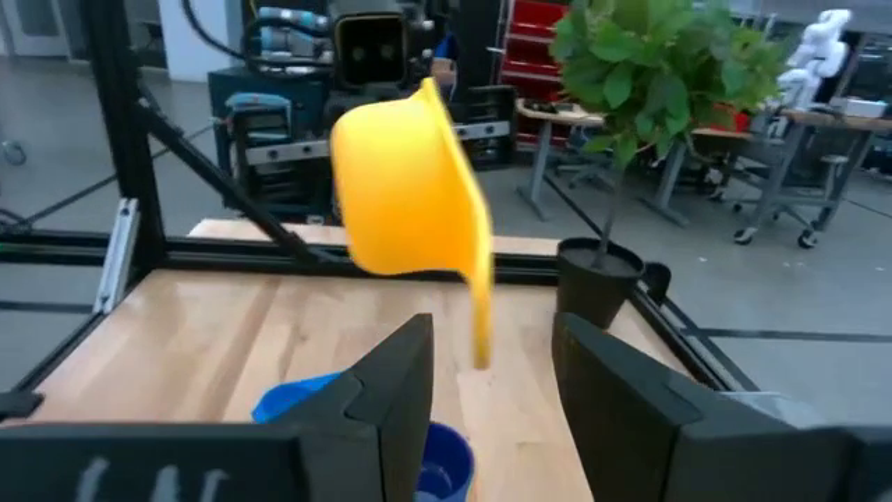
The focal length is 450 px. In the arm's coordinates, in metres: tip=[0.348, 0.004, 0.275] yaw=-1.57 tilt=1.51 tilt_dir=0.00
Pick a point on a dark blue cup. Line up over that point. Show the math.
Dark blue cup: at (448, 459)
Where the gripper would land: below the picture
Gap right in the picture ≈ 0.009 m
Gap up in the picture ≈ 0.167 m
Picture right, in the arm's axes = (cos(yaw), sin(yaw)) = (cos(-1.57), sin(-1.57)) = (0.001, -1.000)
Picture up, in the arm's axes = (-sin(yaw), cos(yaw)) = (1.000, 0.001)
Move = gap right · picture right + gap up · picture up = 0.009 · (0.001, -1.000) + 0.167 · (1.000, 0.001) = (0.167, -0.009) m
New position = tip + move = (0.348, 0.004) + (0.167, -0.009) = (0.515, -0.005) m
Distance to move = √(0.167² + (-0.009)²) = 0.167 m
Lined up to begin with (within 0.02 m)? 0.167 ≥ 0.02, so no
